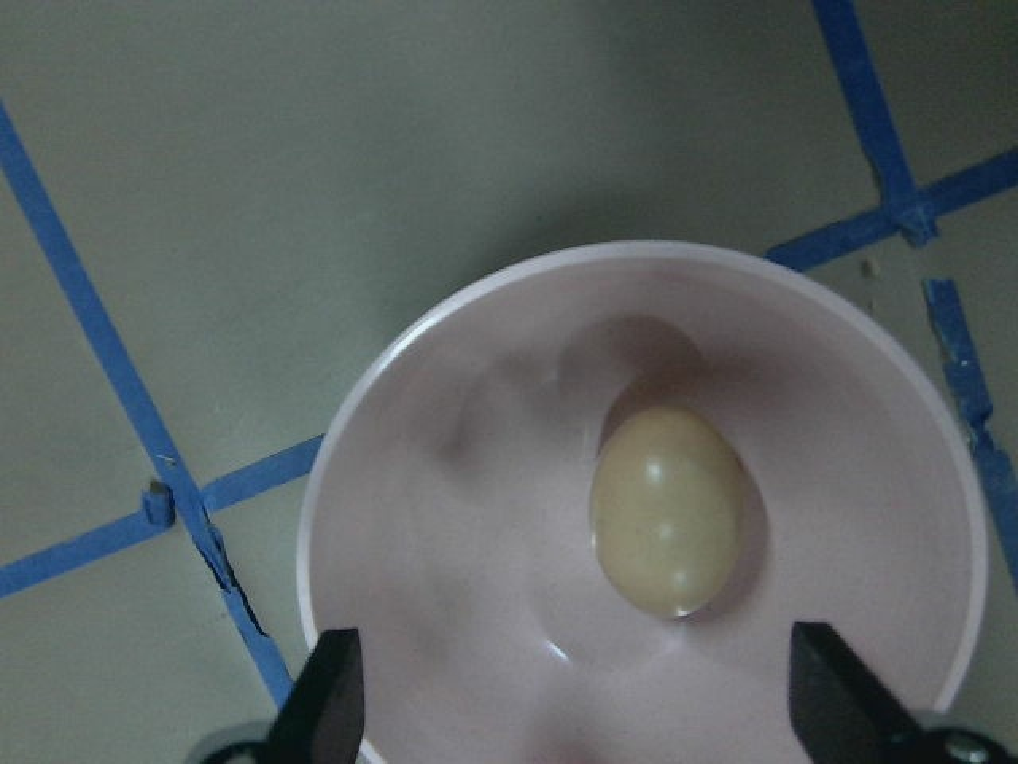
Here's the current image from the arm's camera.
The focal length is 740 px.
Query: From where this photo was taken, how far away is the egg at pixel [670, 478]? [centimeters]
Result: 19.0 centimeters
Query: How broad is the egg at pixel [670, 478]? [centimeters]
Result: 3.9 centimeters
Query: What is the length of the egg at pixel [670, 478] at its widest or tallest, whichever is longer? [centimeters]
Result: 5.5 centimeters
